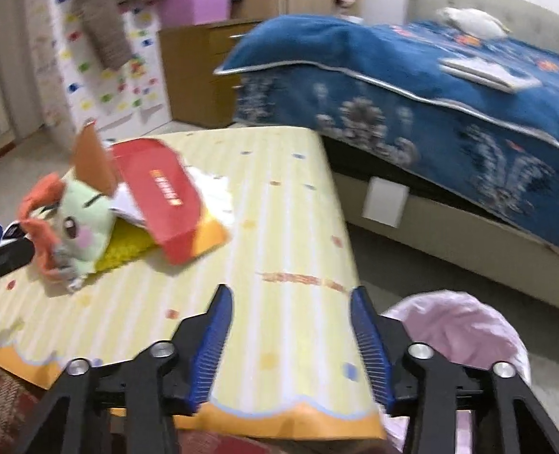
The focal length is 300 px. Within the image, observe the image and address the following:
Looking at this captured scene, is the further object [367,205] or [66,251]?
[367,205]

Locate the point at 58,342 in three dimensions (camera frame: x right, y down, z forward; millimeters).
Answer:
(-206, 108, 204)

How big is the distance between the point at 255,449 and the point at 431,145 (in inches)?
20.81

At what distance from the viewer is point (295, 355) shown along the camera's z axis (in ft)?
0.686

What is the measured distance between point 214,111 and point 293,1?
797mm

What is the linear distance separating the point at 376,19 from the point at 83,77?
7.444 feet

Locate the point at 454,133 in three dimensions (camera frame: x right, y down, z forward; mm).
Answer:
(305, -163, 436)

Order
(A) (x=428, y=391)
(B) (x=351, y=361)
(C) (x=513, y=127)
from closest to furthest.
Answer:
(A) (x=428, y=391), (B) (x=351, y=361), (C) (x=513, y=127)

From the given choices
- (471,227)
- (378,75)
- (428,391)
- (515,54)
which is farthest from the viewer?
(515,54)

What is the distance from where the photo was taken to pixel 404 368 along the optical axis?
6.8 cm

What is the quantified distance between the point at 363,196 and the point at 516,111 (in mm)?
389

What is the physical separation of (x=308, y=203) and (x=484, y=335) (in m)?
0.366

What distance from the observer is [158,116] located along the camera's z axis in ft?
5.353

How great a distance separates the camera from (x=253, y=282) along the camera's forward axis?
263 millimetres

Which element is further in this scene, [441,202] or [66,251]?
[441,202]

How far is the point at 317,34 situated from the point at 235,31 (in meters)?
1.064

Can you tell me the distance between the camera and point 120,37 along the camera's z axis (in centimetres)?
104.4

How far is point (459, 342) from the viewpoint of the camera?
42.3cm

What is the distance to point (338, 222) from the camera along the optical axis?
14.66 inches

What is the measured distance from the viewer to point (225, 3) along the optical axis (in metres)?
1.256

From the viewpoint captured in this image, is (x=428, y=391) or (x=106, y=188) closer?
(x=428, y=391)

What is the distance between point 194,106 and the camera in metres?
1.543

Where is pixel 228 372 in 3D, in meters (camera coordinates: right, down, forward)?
(-0.039, 0.107, 0.198)
